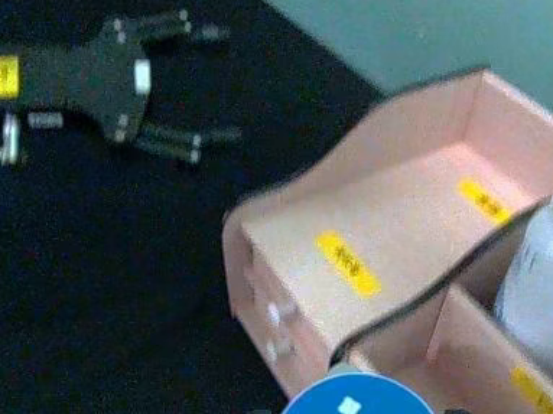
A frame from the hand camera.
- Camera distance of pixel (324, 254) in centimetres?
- about 31.1 cm
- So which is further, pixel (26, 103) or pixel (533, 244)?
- pixel (26, 103)
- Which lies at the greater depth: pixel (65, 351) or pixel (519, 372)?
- pixel (65, 351)
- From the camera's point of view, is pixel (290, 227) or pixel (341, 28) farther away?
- pixel (341, 28)
